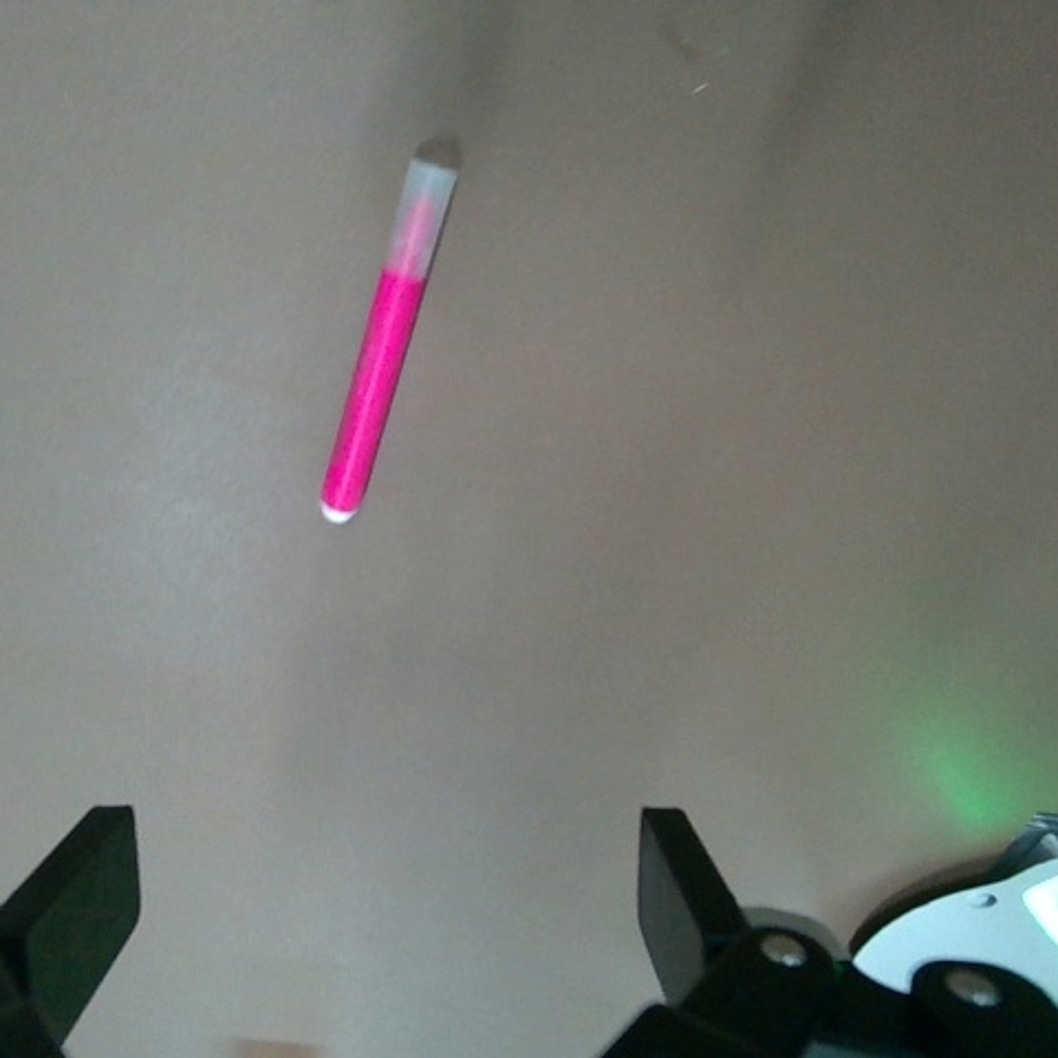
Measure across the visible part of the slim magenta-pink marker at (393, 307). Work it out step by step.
Actual span: about 13.5 cm
Endpoints: (333, 522), (435, 163)
Span in pixels = sqrt((435 - 333)^2 + (522 - 163)^2) = 373 px
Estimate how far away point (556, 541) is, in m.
0.350
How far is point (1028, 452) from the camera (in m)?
0.331
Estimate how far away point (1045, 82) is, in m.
0.267
